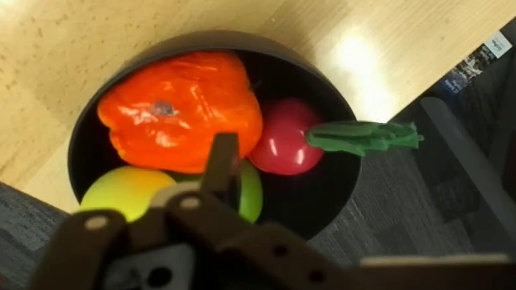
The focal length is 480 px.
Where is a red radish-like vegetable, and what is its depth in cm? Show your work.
Position in the image: (283, 155)
Opposite edges: (280, 174), (301, 100)
Span in the image = √((301 − 280)² + (174 − 100)²) = 77 px
Physical span ≈ 4.8 cm
Depth = focal length × physical span / span in the image = 480 × 4.8 / 77 = 29.9 cm
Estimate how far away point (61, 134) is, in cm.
32.7
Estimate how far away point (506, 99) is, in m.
1.453
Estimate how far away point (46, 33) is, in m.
0.285
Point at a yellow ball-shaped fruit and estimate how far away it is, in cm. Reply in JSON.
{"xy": [122, 191], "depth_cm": 25.0}
